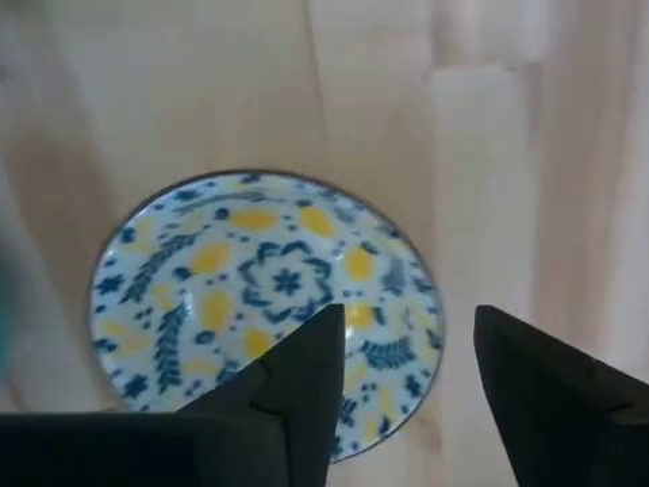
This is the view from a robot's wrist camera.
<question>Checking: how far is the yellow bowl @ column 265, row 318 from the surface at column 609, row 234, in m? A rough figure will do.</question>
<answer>0.16 meters</answer>
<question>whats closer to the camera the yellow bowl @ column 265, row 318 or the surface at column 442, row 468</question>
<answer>The yellow bowl @ column 265, row 318</answer>
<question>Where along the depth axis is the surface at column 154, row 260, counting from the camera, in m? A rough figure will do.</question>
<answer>0.16 meters</answer>
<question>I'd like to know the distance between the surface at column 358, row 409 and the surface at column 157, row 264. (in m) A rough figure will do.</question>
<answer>0.09 meters</answer>
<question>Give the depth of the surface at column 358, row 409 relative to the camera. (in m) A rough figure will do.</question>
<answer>0.17 meters</answer>
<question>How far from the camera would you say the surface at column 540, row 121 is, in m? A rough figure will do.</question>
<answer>0.17 meters</answer>
